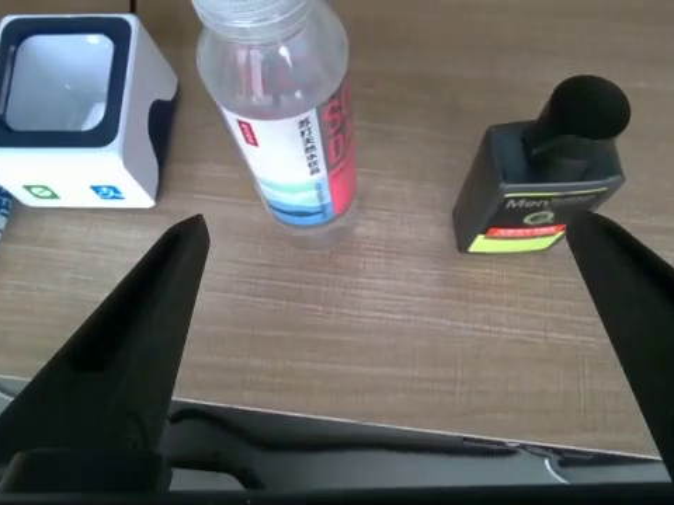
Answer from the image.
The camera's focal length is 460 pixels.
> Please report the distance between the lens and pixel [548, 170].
204 mm
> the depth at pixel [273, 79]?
165 mm
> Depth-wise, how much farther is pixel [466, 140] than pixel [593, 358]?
56 mm
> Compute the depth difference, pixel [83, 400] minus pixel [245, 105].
-100 mm
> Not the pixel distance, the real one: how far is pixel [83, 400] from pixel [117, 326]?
17 mm
